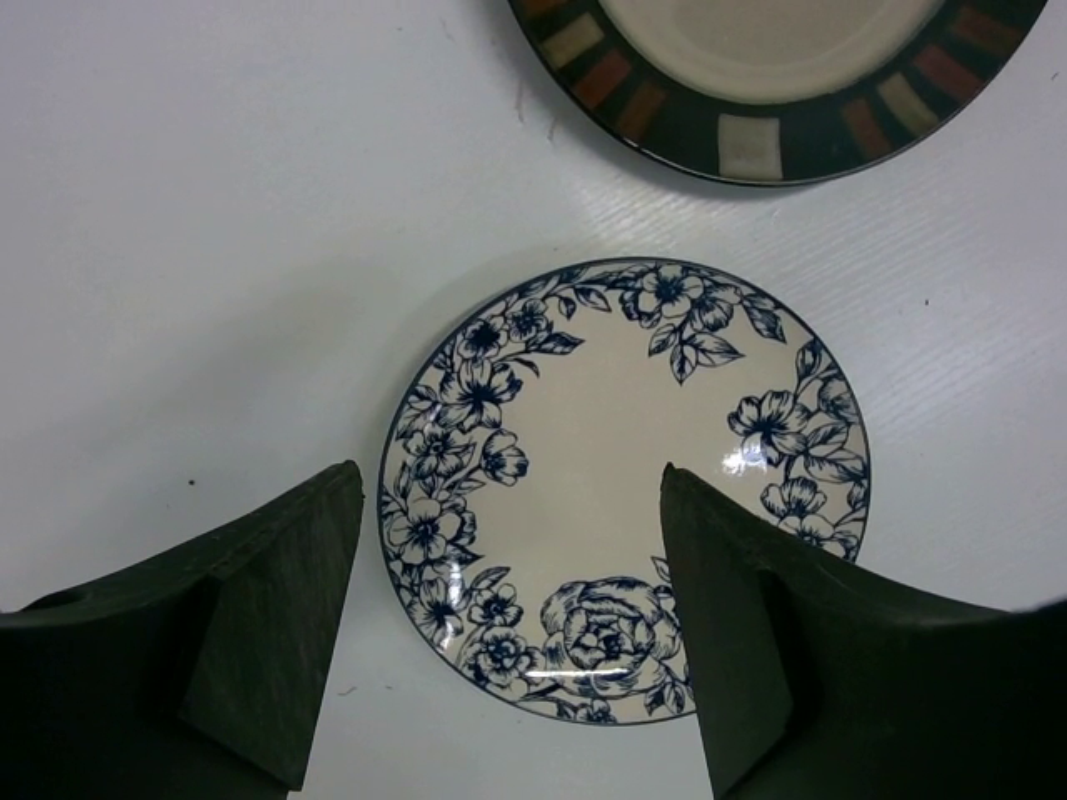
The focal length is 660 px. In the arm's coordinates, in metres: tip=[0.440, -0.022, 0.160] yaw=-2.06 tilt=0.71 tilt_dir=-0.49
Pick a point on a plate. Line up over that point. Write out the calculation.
Plate: at (539, 425)
Spot straight below the gripper: (520, 394)
Offset right in the image: about 0.009 m
Offset up in the image: about -0.015 m
Image right, in the arm's axes = (cos(yaw), sin(yaw)) = (cos(-2.06), sin(-2.06)) = (-0.470, -0.883)
Image up, in the arm's axes = (-sin(yaw), cos(yaw)) = (0.883, -0.470)
Move = offset right * image right + offset up * image up = 0.009 * (-0.470, -0.883) + (-0.015) * (0.883, -0.470) = (-0.017, -0.001) m
Target = tip + move = (0.440, -0.022) + (-0.017, -0.001) = (0.423, -0.023) m
Distance to move = sqrt((-0.017)^2 + (-0.001)^2) = 0.017 m
Lined up to begin with (within 0.02 m)? 0.017 < 0.02, so yes
